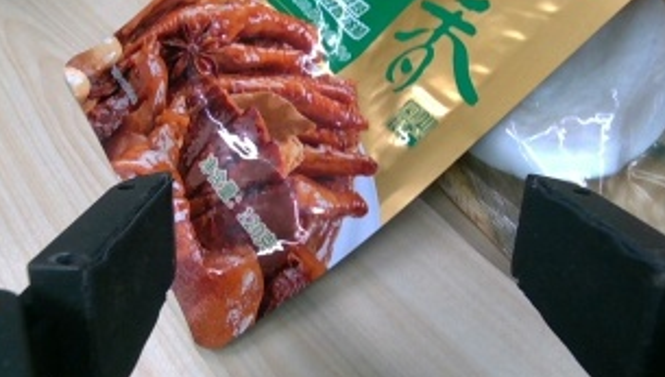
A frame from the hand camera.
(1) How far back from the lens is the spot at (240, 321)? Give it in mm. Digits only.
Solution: 152
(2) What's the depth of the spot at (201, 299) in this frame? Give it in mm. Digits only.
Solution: 158
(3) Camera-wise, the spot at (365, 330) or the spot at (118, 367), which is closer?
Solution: spot at (118, 367)
